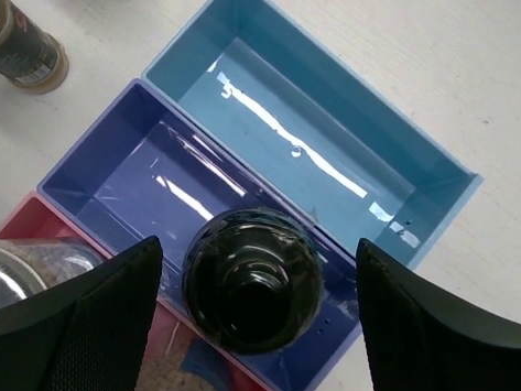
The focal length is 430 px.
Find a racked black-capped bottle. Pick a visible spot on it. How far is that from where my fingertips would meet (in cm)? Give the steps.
Where the fingertips would meet: pixel (257, 248), depth ~ 14.9 cm
Racked black-capped bottle: pixel (251, 280), depth ~ 14.2 cm
Forward = object depth - fingertip depth = 14.2 - 14.9 = -0.7 cm
Right of the fingertips ~ -0.2 cm
Down from the fingertips ~ 1.0 cm
Distance = sqrt(forward**2 + right**2 + down**2) = sqrt((-0.7)**2 + (-0.2)**2 + 1.0**2) = 1.2 cm
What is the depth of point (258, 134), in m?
0.28
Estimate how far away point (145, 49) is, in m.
0.29
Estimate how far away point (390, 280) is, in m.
0.10
